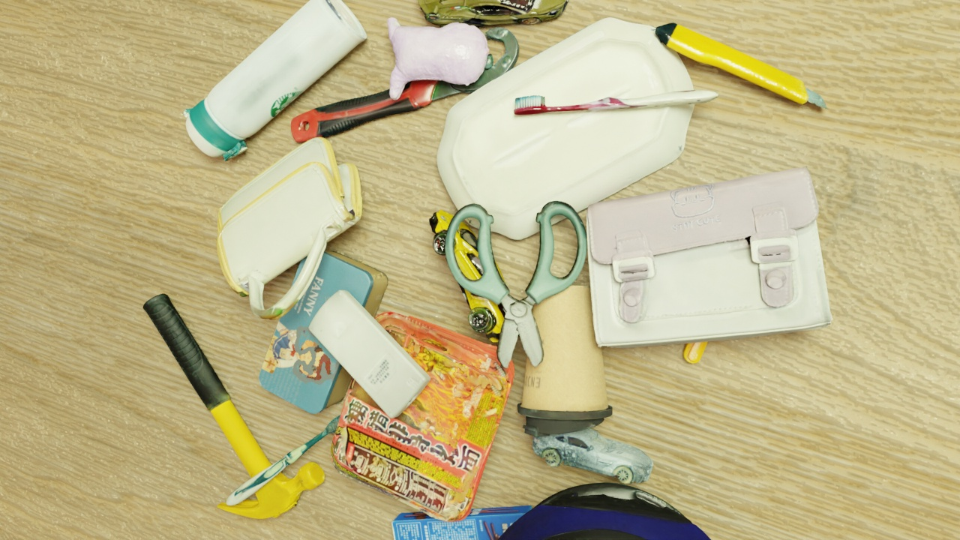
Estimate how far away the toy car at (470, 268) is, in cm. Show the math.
Opposite edges: (450, 214), (491, 342)
Actual size parallel to the image plane ≈ 13.8 cm
Size in pixels = √((491 - 450)² + (342 - 214)²) = 134 px
Focal length ≈ 690 px
Distance = focal length × actual size / size in pixels = 690 × 13.8 / 134 = 71.1 cm
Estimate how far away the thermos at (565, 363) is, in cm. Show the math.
Opposite edges: (549, 298), (572, 432)
Actual size parallel to the image plane ≈ 13.4 cm
Size in pixels = √((572 - 549)² + (432 - 298)²) = 136 px
Distance = focal length × actual size / size in pixels = 690 × 13.4 / 136 = 68.0 cm
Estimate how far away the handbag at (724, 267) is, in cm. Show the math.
Opposite edges: (588, 273), (820, 246)
Actual size parallel to the image plane ≈ 21.3 cm
Size in pixels = √((820 - 588)² + (273 - 246)²) = 234 px
Distance = focal length × actual size / size in pixels = 690 × 21.3 / 234 = 62.8 cm
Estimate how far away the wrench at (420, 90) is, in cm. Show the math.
Opposite edges: (297, 142), (518, 44)
Actual size parallel to the image plane ≈ 26.1 cm
Size in pixels = √((518 - 297)² + (142 - 44)²) = 242 px
Distance = focal length × actual size / size in pixels = 690 × 26.1 / 242 = 74.4 cm
